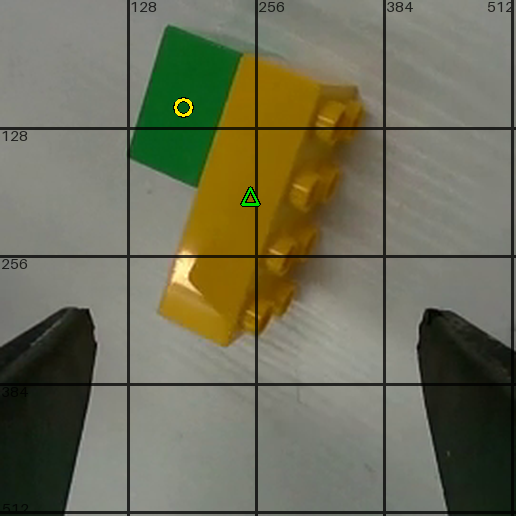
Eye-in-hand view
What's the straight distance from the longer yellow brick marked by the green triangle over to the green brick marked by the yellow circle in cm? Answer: 2.5 cm
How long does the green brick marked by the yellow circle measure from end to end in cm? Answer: 3.1 cm
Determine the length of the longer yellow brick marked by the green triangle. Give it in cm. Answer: 6.2 cm
